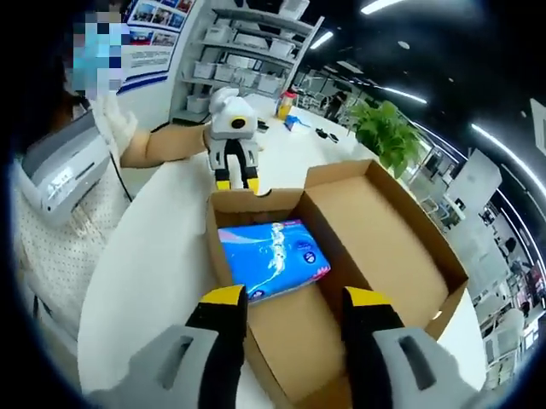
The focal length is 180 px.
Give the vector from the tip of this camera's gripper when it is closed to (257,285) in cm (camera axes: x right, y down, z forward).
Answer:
(-4.4, 3.1, 5.4)

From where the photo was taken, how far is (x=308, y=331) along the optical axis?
0.208 m

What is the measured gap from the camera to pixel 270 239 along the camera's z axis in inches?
9.08

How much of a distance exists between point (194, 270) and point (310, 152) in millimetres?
605

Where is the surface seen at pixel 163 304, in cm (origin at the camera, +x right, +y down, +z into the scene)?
(-15.5, 12.2, 16.0)

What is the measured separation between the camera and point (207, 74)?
5.618 feet

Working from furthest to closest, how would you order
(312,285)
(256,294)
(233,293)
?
1. (312,285)
2. (256,294)
3. (233,293)

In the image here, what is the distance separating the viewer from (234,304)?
83 mm

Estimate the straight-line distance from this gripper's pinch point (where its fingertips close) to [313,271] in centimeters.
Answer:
9.9

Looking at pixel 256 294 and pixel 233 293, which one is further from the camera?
pixel 256 294

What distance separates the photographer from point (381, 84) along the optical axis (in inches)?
146.36

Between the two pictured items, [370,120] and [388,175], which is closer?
[388,175]

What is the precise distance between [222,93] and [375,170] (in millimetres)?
308

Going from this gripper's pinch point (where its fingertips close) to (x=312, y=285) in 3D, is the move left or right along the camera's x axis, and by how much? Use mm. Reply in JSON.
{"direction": "right", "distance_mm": 29}

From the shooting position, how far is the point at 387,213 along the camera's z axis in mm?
279

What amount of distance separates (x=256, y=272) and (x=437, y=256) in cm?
27.9

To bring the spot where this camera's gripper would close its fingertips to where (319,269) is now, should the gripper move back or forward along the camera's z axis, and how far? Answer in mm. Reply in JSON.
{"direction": "forward", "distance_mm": 98}

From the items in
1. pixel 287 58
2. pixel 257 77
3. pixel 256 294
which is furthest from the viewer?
pixel 257 77

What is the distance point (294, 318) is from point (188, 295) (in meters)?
0.147

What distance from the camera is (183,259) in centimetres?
21.8

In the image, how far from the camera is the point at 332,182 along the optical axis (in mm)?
312

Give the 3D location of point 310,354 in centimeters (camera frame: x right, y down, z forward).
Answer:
(3.0, 19.8, 18.0)

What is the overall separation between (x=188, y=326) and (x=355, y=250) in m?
0.212

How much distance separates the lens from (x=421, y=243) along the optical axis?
0.773 ft

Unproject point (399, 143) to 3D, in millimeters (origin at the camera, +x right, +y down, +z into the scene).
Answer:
(417, -239, 543)

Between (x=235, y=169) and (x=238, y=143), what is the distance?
13.4cm

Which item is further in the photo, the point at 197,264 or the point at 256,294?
the point at 197,264
